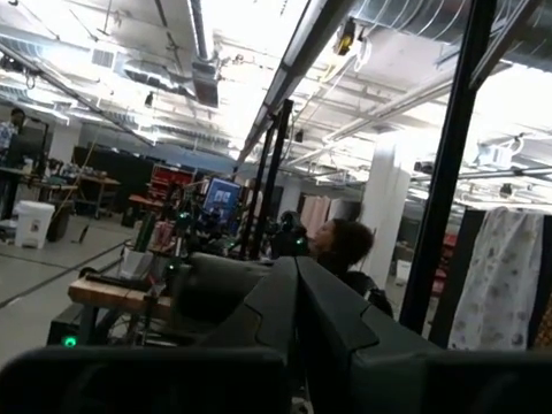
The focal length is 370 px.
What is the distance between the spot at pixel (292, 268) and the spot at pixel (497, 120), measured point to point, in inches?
Roughly 185.4 in.
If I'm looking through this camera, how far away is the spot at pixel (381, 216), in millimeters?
It's about 4883 mm away.
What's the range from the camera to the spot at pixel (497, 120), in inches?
Around 159.6 in.
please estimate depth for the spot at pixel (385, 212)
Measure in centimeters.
Looks like 488.2 cm.
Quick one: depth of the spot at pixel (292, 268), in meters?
I'd estimate 0.096 m.
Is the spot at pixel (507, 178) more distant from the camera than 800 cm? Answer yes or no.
no
